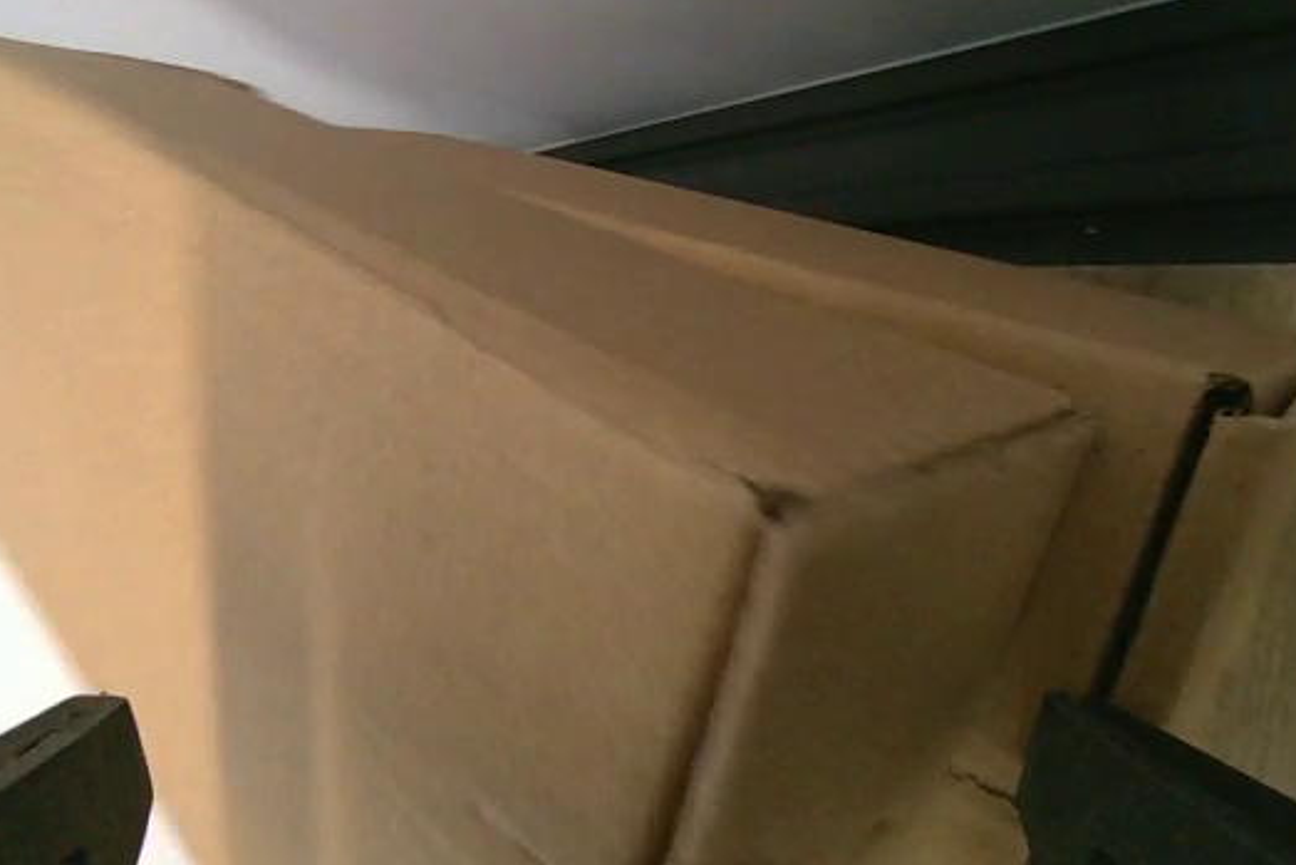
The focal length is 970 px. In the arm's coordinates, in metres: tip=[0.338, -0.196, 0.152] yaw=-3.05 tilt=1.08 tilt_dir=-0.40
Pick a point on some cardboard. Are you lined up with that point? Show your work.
Cardboard: pixel (551, 583)
Going straight down, the gripper lands at: (1269, 606)
Error right in the image ~ 0.014 m, after correcting for the viewing angle (in raw pixels, the point is left of the landing spot)
Error up in the image ~ 0.021 m
Image right, in the arm's axes = (cos(yaw), sin(yaw)) = (cos(-3.05), sin(-3.05)) = (-0.996, -0.091)
Image up, in the arm's axes = (-sin(yaw), cos(yaw)) = (0.091, -0.996)
Move = error right * image right + error up * image up = 0.014 * (-0.996, -0.091) + 0.021 * (0.091, -0.996) = (-0.012, -0.022) m
Goal = tip + move = (0.338, -0.196) + (-0.012, -0.022) = (0.326, -0.218) m
Distance to move = sqrt((-0.012)**2 + (-0.022)**2) = 0.025 m
Lined up (within 0.02 m)? 0.025 >= 0.02, so no
